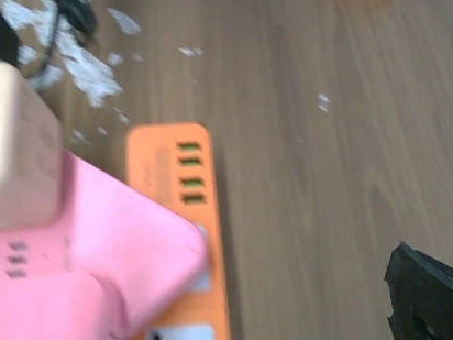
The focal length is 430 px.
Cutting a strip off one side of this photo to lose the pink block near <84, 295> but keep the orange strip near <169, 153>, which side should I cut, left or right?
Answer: Left
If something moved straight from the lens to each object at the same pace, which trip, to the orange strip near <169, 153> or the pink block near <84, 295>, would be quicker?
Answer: The pink block
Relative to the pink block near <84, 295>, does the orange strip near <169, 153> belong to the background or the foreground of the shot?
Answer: The background
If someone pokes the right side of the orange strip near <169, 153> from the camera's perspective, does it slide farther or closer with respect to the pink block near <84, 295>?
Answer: Closer
